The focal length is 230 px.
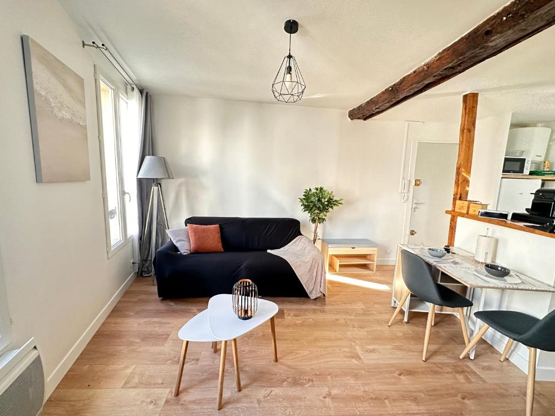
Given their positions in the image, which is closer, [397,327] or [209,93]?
[397,327]

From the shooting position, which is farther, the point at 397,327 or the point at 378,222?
the point at 378,222

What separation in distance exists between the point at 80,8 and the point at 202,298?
9.00 feet

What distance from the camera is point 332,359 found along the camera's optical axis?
182 cm

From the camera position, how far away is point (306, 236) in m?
3.50

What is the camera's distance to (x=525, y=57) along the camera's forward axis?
6.16 feet

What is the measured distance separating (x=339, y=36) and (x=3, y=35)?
2.03 metres

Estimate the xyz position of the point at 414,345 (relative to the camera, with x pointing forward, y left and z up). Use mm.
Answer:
(2021, -1204, -1214)

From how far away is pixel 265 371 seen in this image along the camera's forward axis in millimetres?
1679

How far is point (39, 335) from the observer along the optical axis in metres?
1.38

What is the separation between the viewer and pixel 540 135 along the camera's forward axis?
133 inches

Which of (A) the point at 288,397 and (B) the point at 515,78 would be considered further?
(B) the point at 515,78

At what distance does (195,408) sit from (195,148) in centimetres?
302

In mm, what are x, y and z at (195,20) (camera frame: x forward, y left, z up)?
(1623, 592, 1356)

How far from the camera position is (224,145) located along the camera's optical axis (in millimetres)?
3458

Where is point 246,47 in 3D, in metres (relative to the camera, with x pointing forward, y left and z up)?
(1.94, 0.27, 1.38)

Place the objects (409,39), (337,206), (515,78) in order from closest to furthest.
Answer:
1. (409,39)
2. (515,78)
3. (337,206)

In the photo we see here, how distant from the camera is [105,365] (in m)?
1.67

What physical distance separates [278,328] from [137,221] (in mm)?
2299

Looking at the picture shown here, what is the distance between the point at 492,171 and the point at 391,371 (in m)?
3.35

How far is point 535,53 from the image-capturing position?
1.82 meters

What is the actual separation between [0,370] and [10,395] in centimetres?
13

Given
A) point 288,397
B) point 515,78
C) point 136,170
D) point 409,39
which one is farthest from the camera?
point 136,170
